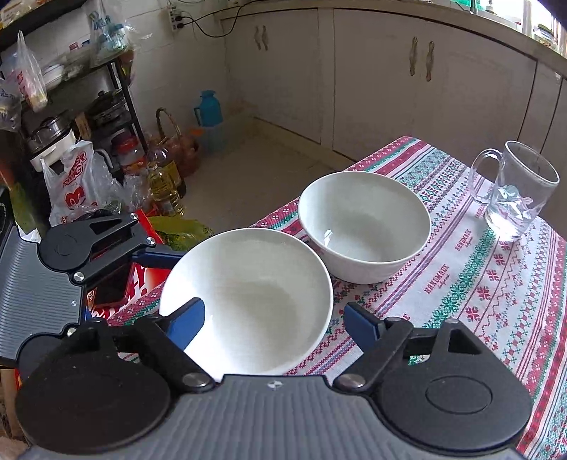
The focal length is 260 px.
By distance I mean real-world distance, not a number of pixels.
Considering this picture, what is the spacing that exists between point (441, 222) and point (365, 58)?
0.82 metres

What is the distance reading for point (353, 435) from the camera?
36 millimetres

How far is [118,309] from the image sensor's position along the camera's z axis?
1.192 feet

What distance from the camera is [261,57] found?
1128 mm

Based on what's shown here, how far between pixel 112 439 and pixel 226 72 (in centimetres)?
174.3

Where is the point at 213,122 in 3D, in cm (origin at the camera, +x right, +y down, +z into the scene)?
(-33.5, -66.9, 133.2)

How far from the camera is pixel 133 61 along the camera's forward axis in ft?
2.64

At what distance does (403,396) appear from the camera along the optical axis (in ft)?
0.15

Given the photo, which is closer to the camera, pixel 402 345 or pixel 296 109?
pixel 402 345

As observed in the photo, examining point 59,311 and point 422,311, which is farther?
point 422,311

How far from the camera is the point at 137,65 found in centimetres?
104.2

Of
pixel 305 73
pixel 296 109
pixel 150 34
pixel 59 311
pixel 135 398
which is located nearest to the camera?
pixel 135 398

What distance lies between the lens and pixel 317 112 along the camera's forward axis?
43.40 inches

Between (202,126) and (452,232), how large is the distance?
4.564 ft

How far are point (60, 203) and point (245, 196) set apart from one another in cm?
84.0

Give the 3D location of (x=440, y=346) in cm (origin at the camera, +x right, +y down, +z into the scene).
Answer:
(5.3, 3.3, 6.8)

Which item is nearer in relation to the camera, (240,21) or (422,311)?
(422,311)

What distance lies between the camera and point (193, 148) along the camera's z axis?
1.30 meters

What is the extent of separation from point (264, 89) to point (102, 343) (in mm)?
1498

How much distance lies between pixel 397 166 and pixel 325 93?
86.9 centimetres

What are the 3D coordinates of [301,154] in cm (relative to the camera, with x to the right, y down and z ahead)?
(14.5, -48.0, 136.0)

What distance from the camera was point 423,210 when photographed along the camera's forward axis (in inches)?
7.56

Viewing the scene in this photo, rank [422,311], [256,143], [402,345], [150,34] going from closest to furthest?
[402,345]
[422,311]
[150,34]
[256,143]
